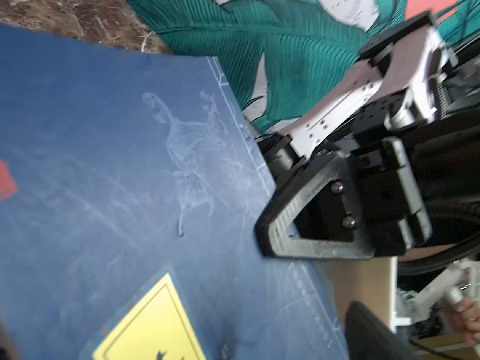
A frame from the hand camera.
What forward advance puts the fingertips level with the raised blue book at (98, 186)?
I'd say 1.2 cm.
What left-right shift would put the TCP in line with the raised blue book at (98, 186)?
Looks like 4.3 cm left.
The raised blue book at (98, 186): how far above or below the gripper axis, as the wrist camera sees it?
4.6 cm up in the tool frame.
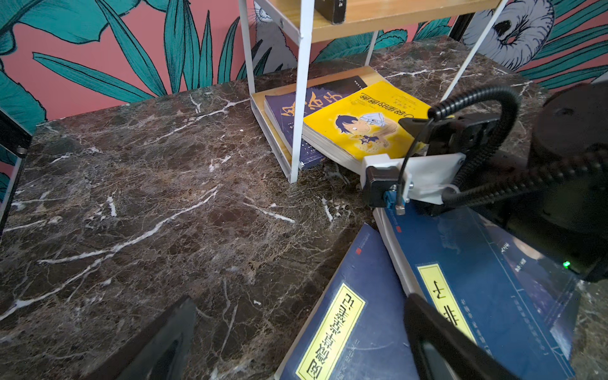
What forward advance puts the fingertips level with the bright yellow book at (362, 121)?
I'd say 27.3 cm.
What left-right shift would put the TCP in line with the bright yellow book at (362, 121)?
Looks like 10.4 cm right.
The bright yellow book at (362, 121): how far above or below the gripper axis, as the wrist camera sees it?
2.0 cm up in the tool frame.
